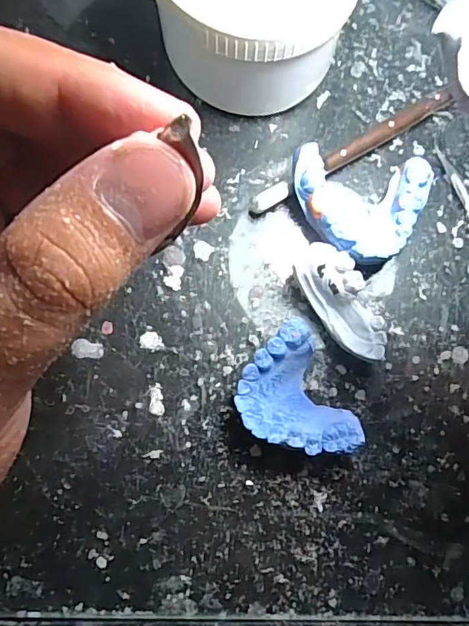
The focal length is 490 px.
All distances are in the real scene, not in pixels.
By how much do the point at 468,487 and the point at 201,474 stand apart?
13.7 centimetres

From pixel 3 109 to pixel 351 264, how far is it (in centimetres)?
16.5

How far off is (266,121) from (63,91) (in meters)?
0.18

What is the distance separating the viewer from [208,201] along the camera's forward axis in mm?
151

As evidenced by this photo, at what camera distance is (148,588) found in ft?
0.74

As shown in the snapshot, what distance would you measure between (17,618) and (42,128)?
223 millimetres

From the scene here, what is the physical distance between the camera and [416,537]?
0.23 meters

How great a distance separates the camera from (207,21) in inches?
8.50

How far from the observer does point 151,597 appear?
22.5 cm

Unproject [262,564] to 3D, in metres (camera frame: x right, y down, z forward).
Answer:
(0.014, 0.123, 0.228)

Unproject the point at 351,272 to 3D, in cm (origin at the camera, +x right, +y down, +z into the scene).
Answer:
(5.6, -1.9, 23.6)

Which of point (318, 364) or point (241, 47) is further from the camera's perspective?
point (318, 364)

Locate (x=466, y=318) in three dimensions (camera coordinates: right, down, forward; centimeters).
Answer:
(12.3, 0.3, 25.5)

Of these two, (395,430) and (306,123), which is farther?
(306,123)

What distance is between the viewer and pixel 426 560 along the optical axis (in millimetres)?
229

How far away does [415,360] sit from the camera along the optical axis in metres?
0.25

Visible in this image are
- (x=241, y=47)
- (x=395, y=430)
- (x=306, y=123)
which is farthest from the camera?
(x=306, y=123)

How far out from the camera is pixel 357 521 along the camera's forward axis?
23.3 centimetres

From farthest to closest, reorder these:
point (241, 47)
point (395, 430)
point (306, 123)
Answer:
1. point (306, 123)
2. point (395, 430)
3. point (241, 47)

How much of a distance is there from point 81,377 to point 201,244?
90mm

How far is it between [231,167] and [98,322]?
0.11 meters

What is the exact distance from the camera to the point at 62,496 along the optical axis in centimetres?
23.4
